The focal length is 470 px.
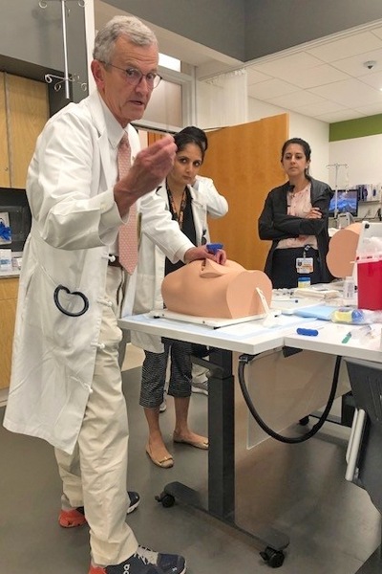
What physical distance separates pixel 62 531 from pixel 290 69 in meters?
4.50

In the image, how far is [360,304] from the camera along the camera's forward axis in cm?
138

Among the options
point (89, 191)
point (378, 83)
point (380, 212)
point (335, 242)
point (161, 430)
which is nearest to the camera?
point (89, 191)

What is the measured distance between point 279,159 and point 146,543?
122 inches

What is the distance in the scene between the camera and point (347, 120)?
6.98 m

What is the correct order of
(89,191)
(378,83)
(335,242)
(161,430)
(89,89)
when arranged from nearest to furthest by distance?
(89,191) < (335,242) < (161,430) < (89,89) < (378,83)

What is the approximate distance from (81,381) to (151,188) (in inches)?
21.6

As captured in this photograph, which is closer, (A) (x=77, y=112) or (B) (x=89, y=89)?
(A) (x=77, y=112)

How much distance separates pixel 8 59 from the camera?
105 inches

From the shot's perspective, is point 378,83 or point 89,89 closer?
point 89,89

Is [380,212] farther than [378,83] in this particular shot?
Yes

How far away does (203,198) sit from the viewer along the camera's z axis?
88.7 inches

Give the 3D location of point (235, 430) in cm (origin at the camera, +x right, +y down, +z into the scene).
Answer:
(15, 47, 154)

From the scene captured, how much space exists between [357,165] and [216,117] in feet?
10.7

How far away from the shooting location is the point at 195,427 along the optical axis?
7.95 feet

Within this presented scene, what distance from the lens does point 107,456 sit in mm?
1236

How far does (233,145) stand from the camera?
13.7 ft

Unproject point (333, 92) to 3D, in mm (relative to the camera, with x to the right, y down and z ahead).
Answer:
(1728, -2352, 5629)

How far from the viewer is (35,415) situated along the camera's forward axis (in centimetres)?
135

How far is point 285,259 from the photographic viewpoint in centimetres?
253

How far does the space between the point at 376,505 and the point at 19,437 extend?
1.88 m

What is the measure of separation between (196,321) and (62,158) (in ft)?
1.90

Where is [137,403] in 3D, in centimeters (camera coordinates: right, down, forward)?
(-31, 69, 276)
